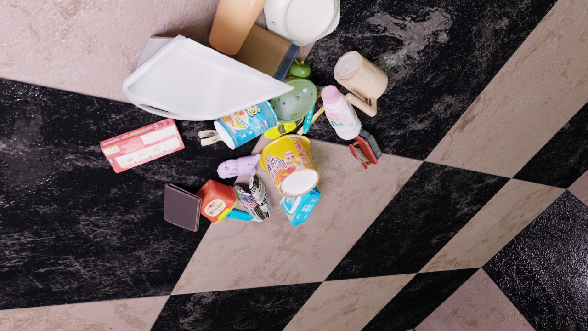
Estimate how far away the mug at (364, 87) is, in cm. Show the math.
Edges: (336, 62), (381, 95)
Real span ≈ 12.8 cm
Span in the image = sqrt((381 - 336)^2 + (95 - 62)^2) = 56 px
Focal length ≈ 420 px
Distance from the camera = focal length * real span / span in the image = 420 * 12.8 / 56 = 96.0 cm
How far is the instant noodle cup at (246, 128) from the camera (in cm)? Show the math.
Edges: (220, 136), (273, 109)
Real span ≈ 12.5 cm
Span in the image = sqrt((273 - 220)^2 + (136 - 109)^2) = 59 px
Distance from the camera = focal length * real span / span in the image = 420 * 12.5 / 59 = 89.0 cm
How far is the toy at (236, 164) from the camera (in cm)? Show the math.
Edges: (217, 169), (258, 162)
Real span ≈ 10.5 cm
Span in the image = sqrt((258 - 217)^2 + (169 - 162)^2) = 42 px
Distance from the camera = focal length * real span / span in the image = 420 * 10.5 / 42 = 105.0 cm
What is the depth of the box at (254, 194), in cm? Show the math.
Edges: (250, 176), (270, 215)
Real span ≈ 11.8 cm
Span in the image = sqrt((270 - 250)^2 + (215 - 176)^2) = 44 px
Distance from the camera = focal length * real span / span in the image = 420 * 11.8 / 44 = 112.6 cm
